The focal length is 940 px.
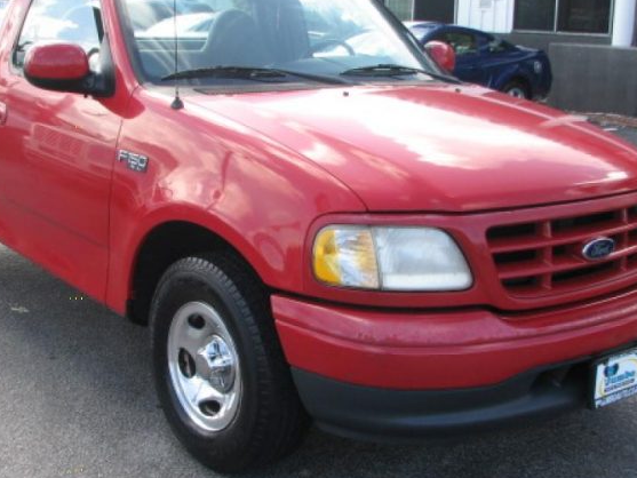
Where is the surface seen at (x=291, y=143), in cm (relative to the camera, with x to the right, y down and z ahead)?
(-9, -31, 307)

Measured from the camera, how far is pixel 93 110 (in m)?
3.80

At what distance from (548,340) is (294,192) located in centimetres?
89

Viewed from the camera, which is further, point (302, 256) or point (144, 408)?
point (144, 408)

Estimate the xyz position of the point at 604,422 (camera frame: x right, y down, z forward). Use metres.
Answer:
(1.18, 0.76, 3.92)

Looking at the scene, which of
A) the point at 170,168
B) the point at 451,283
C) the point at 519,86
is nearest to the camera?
the point at 451,283

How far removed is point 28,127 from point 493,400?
250 cm

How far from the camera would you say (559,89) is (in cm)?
1576

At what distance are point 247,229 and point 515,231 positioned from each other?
84 cm

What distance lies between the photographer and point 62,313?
519cm

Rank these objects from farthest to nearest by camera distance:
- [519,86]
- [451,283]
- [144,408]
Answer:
[519,86]
[144,408]
[451,283]

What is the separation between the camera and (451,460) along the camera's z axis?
3.61 metres

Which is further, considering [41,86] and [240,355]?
[41,86]

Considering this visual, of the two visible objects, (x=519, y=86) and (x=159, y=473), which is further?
(x=519, y=86)

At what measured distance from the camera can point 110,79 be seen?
376cm

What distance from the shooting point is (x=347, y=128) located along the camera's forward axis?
3232mm

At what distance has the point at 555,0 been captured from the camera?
1796 cm

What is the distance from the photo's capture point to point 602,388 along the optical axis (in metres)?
3.05

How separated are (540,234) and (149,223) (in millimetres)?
1386

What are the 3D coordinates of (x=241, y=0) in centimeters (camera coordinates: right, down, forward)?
(-34, -106, 416)

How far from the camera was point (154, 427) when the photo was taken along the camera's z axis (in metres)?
3.83

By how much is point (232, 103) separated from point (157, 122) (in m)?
0.29

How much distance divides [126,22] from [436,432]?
215 centimetres
